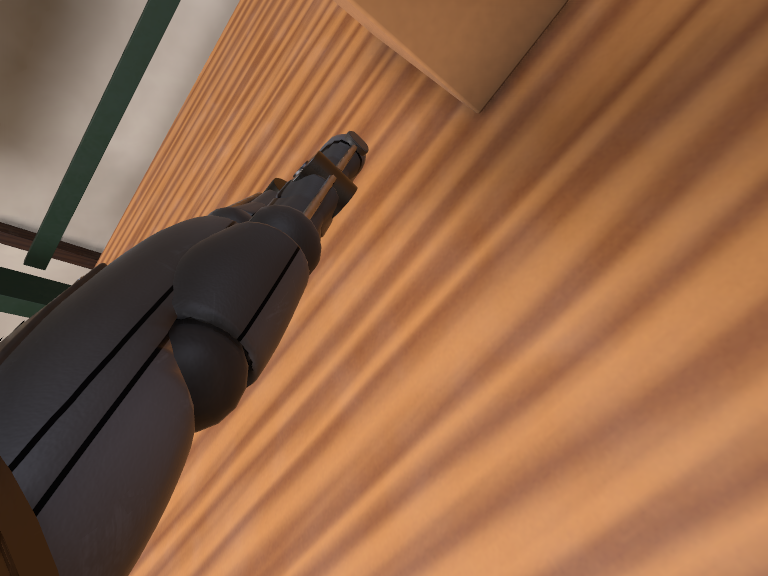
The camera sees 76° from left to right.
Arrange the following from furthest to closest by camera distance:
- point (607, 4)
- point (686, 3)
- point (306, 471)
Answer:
point (306, 471)
point (607, 4)
point (686, 3)

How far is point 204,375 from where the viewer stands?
0.076 meters

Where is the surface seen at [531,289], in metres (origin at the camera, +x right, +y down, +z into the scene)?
(0.063, 0.001, 0.212)

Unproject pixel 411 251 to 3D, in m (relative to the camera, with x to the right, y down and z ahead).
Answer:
(0.015, -0.020, 0.275)

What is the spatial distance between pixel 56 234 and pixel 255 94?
1919mm

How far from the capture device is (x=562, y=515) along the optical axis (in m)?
0.176

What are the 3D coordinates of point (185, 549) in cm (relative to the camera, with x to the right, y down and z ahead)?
(-14.2, 18.7, 35.5)

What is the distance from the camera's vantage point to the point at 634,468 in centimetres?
16.4

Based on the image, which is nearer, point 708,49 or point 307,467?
point 708,49

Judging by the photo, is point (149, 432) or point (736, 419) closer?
point (149, 432)

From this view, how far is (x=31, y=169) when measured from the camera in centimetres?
238.2

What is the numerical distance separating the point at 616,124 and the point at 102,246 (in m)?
3.049

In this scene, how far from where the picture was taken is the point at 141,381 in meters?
0.067

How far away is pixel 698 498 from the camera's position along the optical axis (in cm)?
14.9

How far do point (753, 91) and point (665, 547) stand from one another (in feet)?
0.507

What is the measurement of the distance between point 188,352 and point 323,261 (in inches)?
10.30

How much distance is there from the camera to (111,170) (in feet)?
8.273

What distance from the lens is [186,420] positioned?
7.1 centimetres

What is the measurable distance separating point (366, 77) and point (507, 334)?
0.242m

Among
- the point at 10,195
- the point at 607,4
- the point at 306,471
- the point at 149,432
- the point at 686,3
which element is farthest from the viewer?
the point at 10,195

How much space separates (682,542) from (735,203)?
110 millimetres

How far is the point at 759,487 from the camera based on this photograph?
14.0cm

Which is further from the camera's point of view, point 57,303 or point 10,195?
point 10,195
